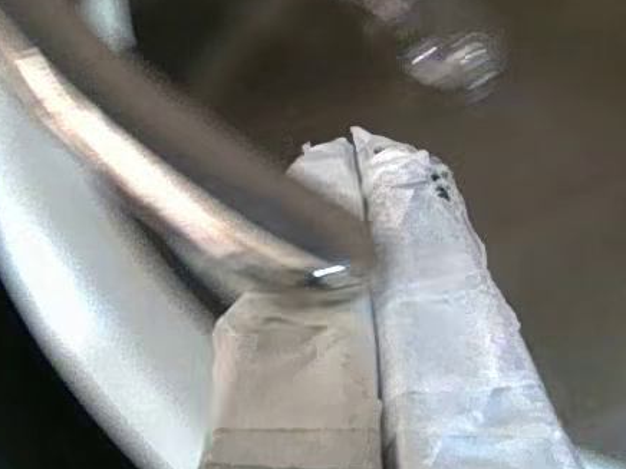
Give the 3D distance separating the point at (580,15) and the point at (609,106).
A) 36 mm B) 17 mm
A)
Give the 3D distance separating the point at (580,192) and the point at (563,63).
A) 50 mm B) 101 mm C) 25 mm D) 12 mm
A)
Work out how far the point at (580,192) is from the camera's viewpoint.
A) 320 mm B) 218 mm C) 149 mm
A)
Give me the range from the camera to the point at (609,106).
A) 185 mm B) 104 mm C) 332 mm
C)
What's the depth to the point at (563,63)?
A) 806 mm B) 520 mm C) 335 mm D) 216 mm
C)
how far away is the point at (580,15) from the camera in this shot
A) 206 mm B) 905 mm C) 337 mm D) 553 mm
C)
